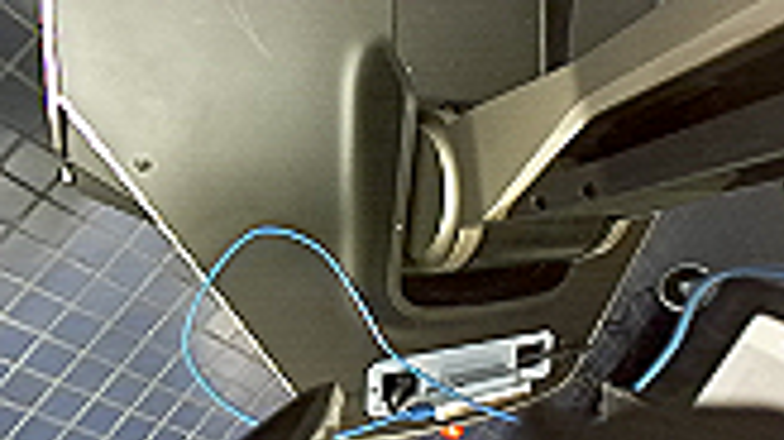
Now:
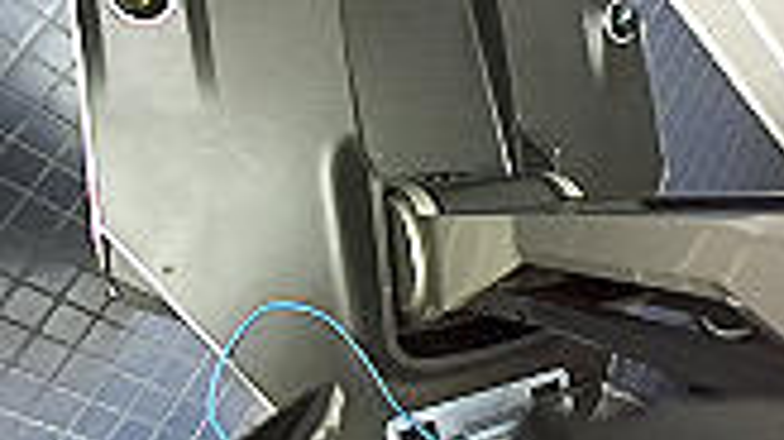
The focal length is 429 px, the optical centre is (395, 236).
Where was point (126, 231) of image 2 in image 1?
[91, 108]
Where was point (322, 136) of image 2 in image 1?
[351, 30]
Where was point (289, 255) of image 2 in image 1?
[292, 171]
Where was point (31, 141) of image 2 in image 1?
out of view
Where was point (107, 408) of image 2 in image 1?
[51, 298]
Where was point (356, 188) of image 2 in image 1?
[384, 104]
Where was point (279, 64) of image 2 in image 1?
out of view
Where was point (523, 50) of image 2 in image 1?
out of view
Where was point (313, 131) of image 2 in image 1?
[341, 22]
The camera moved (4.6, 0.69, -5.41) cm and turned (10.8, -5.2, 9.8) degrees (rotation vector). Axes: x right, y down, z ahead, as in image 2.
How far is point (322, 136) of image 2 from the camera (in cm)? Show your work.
Same point in image 1: (351, 30)
Lens distortion: small
Corrected for the turn = (351, 30) rotated by (-10.8, 5.2, -9.8) degrees = (366, 129)
Parallax in x = 366 - 322 = 44 px
Pixels from centre = 366 - 395 = -29 px
Depth = (focal length × move right - pixels from centre × move ahead) / parallax = (429 × 4.6 - (-29) × (-5.41)) / 44 = (1973.4 - 156.89) / 44 = 1816.51 / 44 = 41.3 cm
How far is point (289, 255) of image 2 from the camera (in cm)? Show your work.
Same point in image 1: (292, 171)
Lens distortion: small
Corrected for the turn = (292, 171) rotated by (-10.8, 5.2, -9.8) degrees = (330, 267)
Parallax in x = 330 - 289 = 41 px
Pixels from centre = 330 - 395 = -65 px
Depth = (focal length × move right - pixels from centre × move ahead) / parallax = (429 × 4.6 - (-65) × (-5.41)) / 41 = (1973.4 - 351.65) / 41 = 1621.75 / 41 = 39.6 cm
